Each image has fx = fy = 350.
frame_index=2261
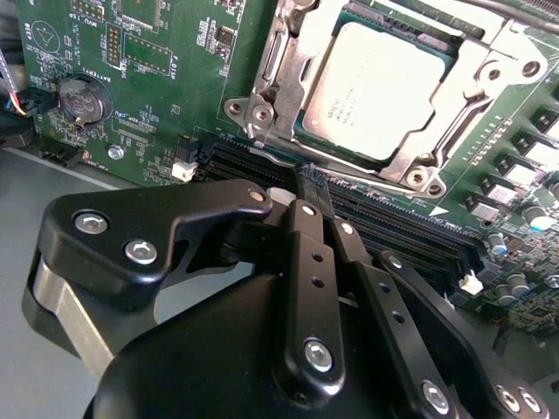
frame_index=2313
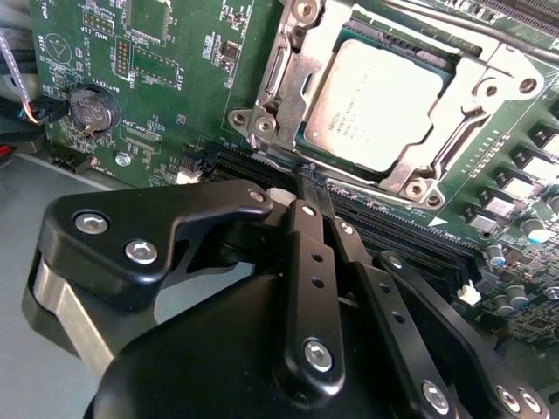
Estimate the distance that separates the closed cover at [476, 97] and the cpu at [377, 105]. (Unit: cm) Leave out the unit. 3.4
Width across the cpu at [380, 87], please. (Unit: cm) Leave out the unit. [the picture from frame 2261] 4.3
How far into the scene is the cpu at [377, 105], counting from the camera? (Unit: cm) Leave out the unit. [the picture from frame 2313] 12.8
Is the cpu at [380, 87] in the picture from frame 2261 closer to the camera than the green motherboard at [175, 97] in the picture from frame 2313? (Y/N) Y
